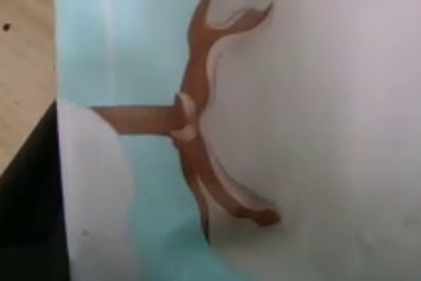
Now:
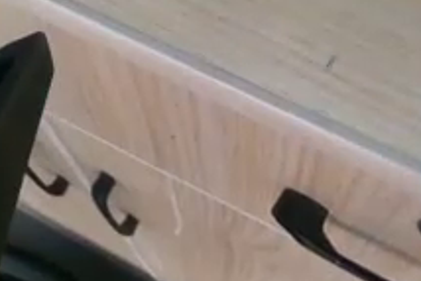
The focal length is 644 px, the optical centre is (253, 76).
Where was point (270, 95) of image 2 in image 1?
out of view
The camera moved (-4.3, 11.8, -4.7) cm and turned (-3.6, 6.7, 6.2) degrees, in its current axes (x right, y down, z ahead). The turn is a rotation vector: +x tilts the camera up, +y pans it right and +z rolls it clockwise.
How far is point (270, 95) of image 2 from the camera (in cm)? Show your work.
In image 1: out of view, so can't triangulate
Depth: about 22.4 cm
